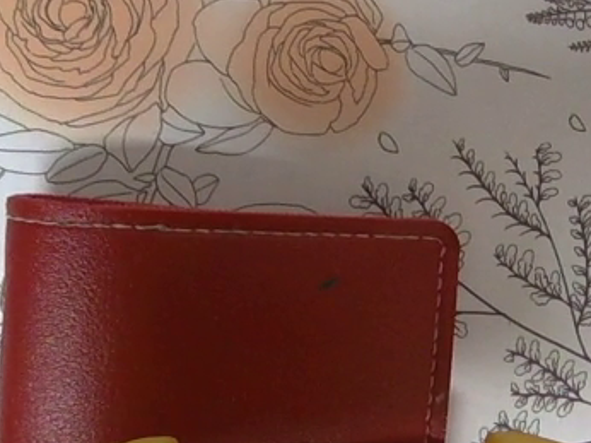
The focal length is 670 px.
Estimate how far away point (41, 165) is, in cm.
11.6
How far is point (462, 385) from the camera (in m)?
0.131
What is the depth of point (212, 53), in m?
0.118
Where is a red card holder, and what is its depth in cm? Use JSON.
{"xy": [277, 341], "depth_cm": 9.8}
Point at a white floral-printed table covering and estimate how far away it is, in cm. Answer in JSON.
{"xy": [554, 28], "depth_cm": 12.7}
